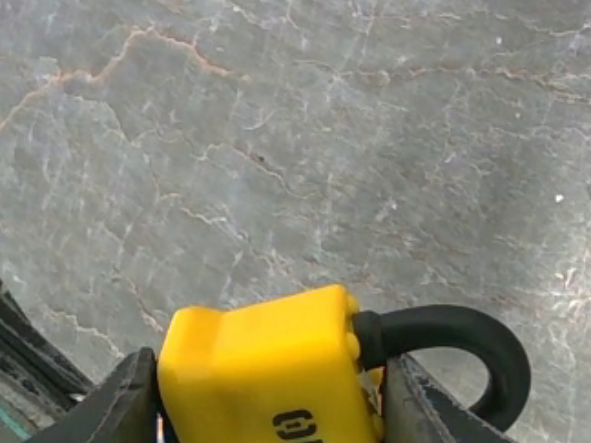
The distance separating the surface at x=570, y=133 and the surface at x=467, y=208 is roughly 4.3 centimetres.
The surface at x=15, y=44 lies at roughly 48.9 centimetres from the camera.
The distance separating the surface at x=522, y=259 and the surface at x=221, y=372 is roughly 16.5 centimetres.
